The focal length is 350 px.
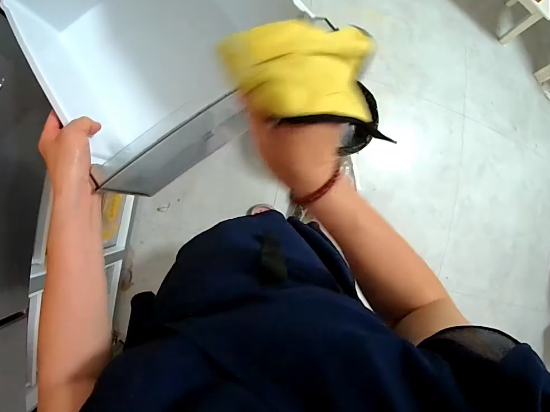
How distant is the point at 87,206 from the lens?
1.004ft

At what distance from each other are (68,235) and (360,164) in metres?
1.259

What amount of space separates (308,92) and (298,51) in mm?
40

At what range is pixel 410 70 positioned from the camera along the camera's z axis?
4.918 feet

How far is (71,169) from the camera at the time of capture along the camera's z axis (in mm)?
292

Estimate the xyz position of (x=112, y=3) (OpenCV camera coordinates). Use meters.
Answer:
(-0.266, -0.367, 0.480)

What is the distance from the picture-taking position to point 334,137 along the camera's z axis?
0.326 m

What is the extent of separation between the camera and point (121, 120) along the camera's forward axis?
51.9cm

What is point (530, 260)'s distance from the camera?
1500mm

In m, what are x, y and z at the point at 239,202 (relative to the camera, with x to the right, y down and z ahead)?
(-0.164, -0.018, 1.603)

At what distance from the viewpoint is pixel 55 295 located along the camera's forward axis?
280 millimetres

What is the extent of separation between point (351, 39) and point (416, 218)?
1.278 metres

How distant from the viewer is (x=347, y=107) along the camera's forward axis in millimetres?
321

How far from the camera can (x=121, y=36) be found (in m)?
0.500

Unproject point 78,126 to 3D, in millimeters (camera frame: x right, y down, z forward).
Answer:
(-202, -88, 311)
